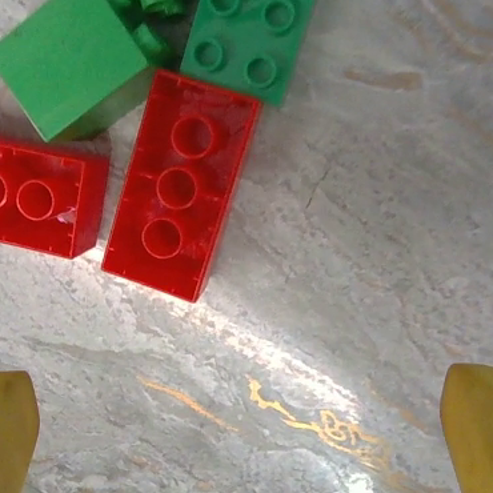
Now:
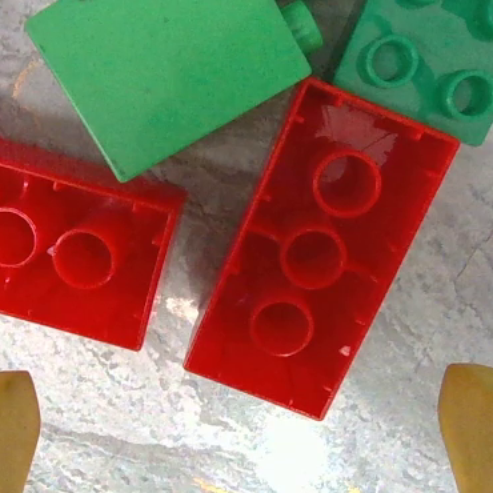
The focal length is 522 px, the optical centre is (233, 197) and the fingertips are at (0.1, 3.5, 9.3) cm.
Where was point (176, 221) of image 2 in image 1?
[98, 176]
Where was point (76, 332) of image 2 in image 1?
[32, 248]
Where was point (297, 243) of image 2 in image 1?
[165, 178]
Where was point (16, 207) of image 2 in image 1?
out of view
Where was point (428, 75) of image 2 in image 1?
[234, 61]
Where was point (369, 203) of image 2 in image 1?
[208, 148]
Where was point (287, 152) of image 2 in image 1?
[150, 118]
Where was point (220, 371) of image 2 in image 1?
[124, 269]
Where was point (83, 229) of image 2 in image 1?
[34, 180]
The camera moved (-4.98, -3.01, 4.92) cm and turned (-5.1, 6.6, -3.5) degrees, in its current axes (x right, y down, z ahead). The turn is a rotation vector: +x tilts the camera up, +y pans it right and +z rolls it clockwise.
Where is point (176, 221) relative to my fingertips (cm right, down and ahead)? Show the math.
In image 1: (98, 176)
Lens distortion: small
With the camera's turn undone = (98, 176) rotated by (5.1, -6.6, 3.5) degrees = (33, 117)
Disparity in x = 33 − 176 = -143 px
Pixels from centre = 33 − 233 = -200 px
Depth = (focal length × move right − pixels from centre × move ahead) / disparity = (522 × (-4.98) − (-200) × 4.92) / (-143) = (-2599.56 − (-984)) / (-143) = -1615.56 / (-143) = 11.3 cm
Right of the camera = (x − centre x) × depth / focal length = (176 − 233) × 11.3 / 522 = -1.2 cm
Down from the camera = (y − centre y) × depth / focal length = (221 − 197) × 11.3 / 522 = 0.5 cm
From the fingertips = (right, down, depth) − fingertips = (-1.2, 0.5, 11.3) − (0.1, 3.5, 9.3) = (-1.3, -3.0, 2.0) cm
Would closing now pinch that exact spot? no
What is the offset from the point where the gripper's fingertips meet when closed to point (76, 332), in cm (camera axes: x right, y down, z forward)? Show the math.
In image 1: (32, 248)
Lens distortion: small
With the camera's turn undone = (32, 248) rotated by (5.1, -6.6, 3.5) degrees = (-41, 188)
Disparity in y = 188 − 332 = -144 px
Pixels from centre = 188 − 197 = -9 px
Depth = (focal length × move down − pixels from centre × move ahead) / disparity = (522 × (-3.01) − (-9) × 4.92) / (-144) = (-1571.22 − (-44.28)) / (-144) = -1526.94 / (-144) = 10.6 cm
Right of the camera = (x − centre x) × depth / focal length = (76 − 233) × 10.6 / 522 = -3.2 cm
Down from the camera = (y − centre y) × depth / focal length = (332 − 197) × 10.6 / 522 = 2.7 cm
From the fingertips = (right, down, depth) − fingertips = (-3.2, 2.7, 10.6) − (0.1, 3.5, 9.3) = (-3.3, -0.8, 1.3) cm
Would closing now pinch that exact spot? maybe
